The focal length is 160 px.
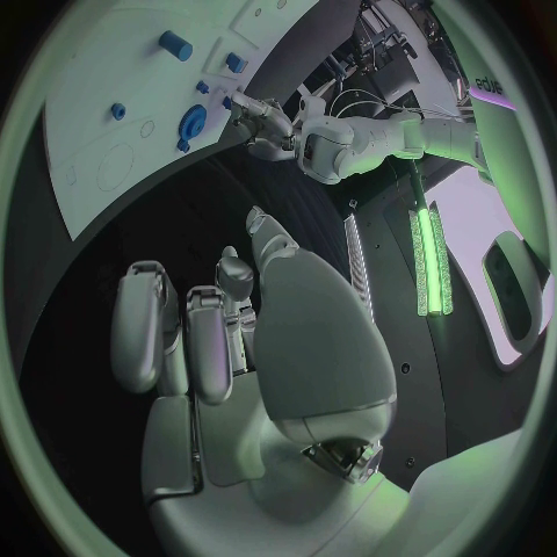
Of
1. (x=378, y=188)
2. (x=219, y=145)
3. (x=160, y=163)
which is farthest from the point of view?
(x=378, y=188)

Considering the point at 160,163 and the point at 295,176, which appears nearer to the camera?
the point at 160,163

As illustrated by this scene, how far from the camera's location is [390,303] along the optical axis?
135.9cm

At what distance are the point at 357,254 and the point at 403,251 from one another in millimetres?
727

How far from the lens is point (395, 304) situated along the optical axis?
1.310 metres

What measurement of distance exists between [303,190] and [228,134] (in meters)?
1.525

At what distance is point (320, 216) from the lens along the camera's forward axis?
1.887 meters

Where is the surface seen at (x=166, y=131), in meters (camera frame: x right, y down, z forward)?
(-0.176, -0.192, 0.178)

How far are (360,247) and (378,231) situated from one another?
14.22 inches

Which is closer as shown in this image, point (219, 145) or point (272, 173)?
point (219, 145)

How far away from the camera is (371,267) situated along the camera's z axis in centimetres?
181.5

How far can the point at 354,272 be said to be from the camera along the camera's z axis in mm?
2040

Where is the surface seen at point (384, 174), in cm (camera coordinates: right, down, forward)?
(217.9, -163.2, 238.5)

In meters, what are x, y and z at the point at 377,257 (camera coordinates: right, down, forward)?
(1.378, -0.223, 1.815)

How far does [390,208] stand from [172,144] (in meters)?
2.888

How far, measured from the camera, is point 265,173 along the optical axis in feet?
3.770

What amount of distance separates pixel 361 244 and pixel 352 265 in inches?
13.92

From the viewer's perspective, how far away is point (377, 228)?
2.104 m

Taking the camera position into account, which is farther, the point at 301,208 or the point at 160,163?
the point at 301,208

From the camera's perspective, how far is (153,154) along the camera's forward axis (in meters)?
0.188

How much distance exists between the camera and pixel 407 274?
52.55 inches

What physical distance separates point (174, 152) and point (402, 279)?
6.428 feet

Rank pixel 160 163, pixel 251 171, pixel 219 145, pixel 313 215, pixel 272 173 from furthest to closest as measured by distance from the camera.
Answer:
pixel 313 215 → pixel 272 173 → pixel 251 171 → pixel 219 145 → pixel 160 163
